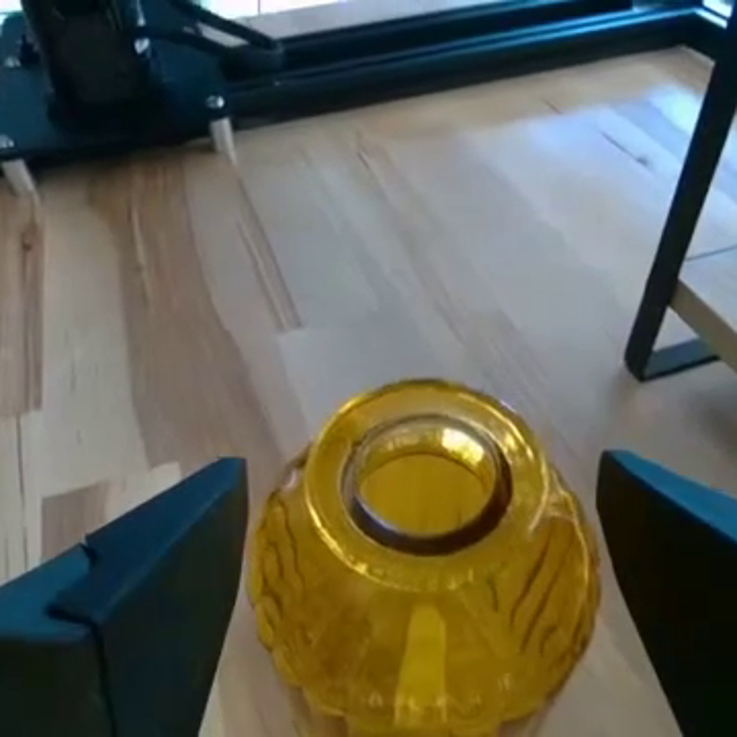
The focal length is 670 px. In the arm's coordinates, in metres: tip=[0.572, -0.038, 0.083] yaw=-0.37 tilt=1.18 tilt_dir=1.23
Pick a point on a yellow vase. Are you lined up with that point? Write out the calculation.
Yellow vase: at (426, 547)
Spot straight below the gripper: (428, 481)
Offset right in the picture ~ -0.001 m
Offset up in the picture ~ -0.017 m
Picture right, in the arm's axes = (cos(yaw), sin(yaw)) = (cos(-0.37), sin(-0.37)) = (0.932, -0.362)
Picture up, in the arm's axes = (-sin(yaw), cos(yaw)) = (0.362, 0.932)
Move = offset right * picture right + offset up * picture up = -0.001 * (0.932, -0.362) + (-0.017) * (0.362, 0.932) = (-0.007, -0.015) m
Goal = tip + move = (0.572, -0.038) + (-0.007, -0.015) = (0.565, -0.053) m
Distance to move = sqrt((-0.007)**2 + (-0.015)**2) = 0.017 m
Lined up (within 0.02 m)? 0.017 < 0.02, so yes
